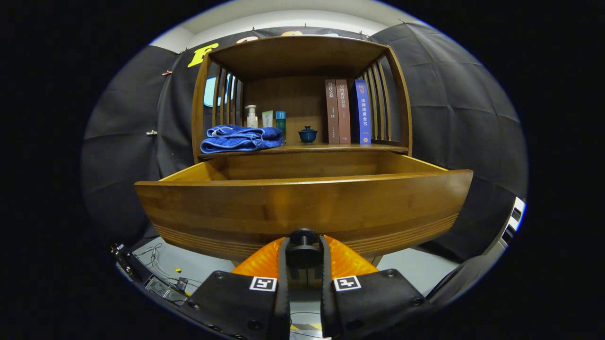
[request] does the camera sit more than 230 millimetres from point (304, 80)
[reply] yes
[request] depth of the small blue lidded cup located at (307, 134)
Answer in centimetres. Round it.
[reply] That's 54 centimetres.
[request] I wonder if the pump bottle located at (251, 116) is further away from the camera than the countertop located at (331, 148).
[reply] yes
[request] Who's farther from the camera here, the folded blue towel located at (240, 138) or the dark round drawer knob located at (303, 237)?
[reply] The more distant is the folded blue towel.
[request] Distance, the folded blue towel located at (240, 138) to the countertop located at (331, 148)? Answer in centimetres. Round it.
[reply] I get 20 centimetres.
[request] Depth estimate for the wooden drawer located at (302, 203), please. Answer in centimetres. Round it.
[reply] Approximately 13 centimetres.
